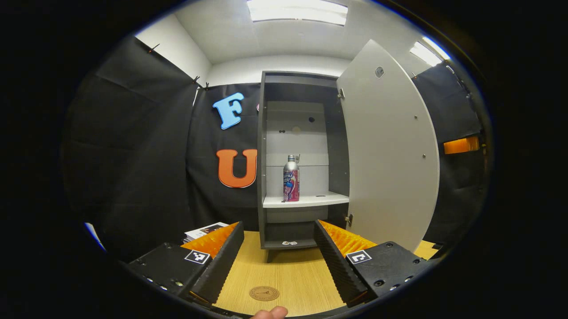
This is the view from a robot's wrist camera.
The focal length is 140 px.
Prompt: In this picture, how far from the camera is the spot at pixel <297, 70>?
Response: 1.404 metres

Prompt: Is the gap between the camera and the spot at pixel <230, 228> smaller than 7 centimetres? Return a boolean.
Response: false

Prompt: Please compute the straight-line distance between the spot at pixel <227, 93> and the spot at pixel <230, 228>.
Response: 1.218 metres

